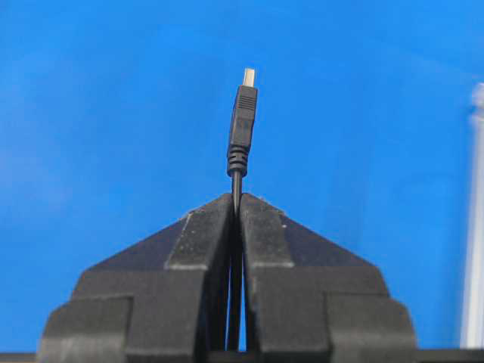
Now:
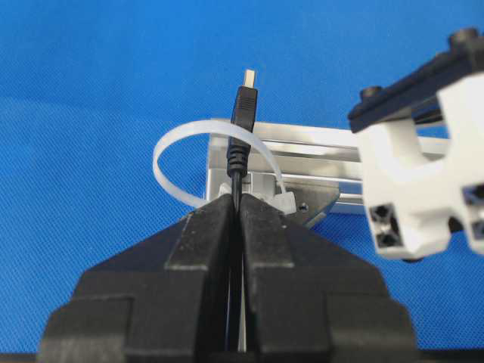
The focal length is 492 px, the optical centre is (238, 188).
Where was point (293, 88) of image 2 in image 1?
out of view
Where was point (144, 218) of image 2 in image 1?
[424, 129]
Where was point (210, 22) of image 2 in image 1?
out of view
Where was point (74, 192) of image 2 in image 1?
[372, 101]
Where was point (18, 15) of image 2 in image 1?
out of view
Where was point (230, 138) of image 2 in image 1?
moved
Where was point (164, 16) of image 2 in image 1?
out of view
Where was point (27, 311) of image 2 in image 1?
[346, 171]
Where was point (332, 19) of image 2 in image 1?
out of view
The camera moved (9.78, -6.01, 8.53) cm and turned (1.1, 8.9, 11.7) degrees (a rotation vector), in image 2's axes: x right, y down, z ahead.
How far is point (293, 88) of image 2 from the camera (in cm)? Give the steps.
Match in image 1: out of view, so can't triangulate
Estimated depth ≈ 27.8 cm
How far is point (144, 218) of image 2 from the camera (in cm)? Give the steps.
Match in image 1: (424, 129)
Lens distortion: small
Corrected for the turn = (424, 129) rotated by (-1.1, -8.9, -11.7) degrees = (327, 114)
Disparity in x = 327 − 144 = 183 px
Pixels from centre = 327 − 238 = 89 px
Depth = (focal length × move right − pixels from centre × move ahead) / disparity = (492 × 9.78 − 89 × 8.53) / 183 = (4811.76 − 759.17) / 183 = 4052.59 / 183 = 22.1 cm
